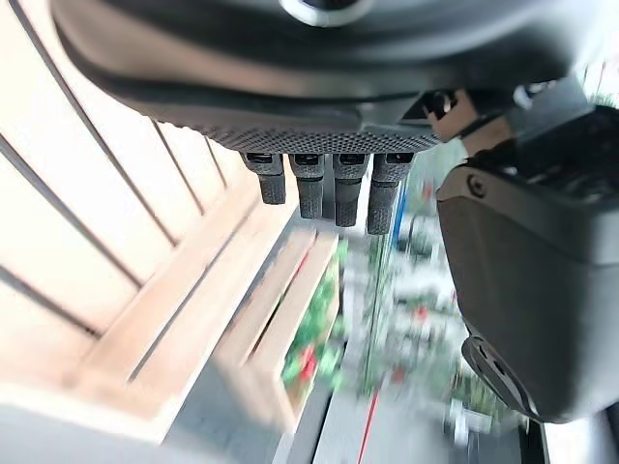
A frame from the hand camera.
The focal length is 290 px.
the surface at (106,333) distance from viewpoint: 361 mm
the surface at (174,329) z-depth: 368 mm
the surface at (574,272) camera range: 51 mm
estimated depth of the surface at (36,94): 237 mm
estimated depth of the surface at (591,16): 38 mm
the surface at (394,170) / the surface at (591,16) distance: 85 mm
